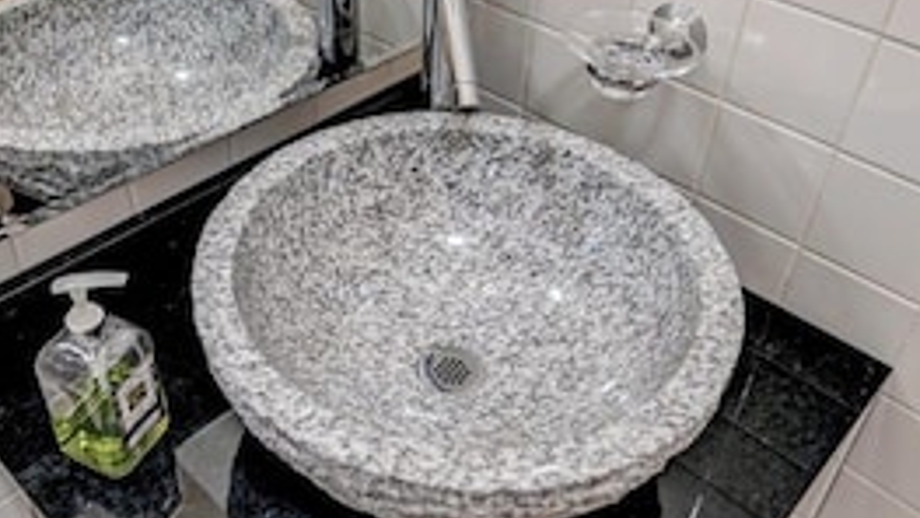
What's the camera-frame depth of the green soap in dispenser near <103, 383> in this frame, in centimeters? About 66.7 centimeters.
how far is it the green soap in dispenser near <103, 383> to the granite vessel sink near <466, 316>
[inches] About 11.5 inches.
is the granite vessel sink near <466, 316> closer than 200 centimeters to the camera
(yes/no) Yes.
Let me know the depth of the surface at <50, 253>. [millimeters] About 751 millimeters.
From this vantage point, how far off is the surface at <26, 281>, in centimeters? About 74.0 centimeters.
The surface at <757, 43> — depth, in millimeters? About 749 millimeters.
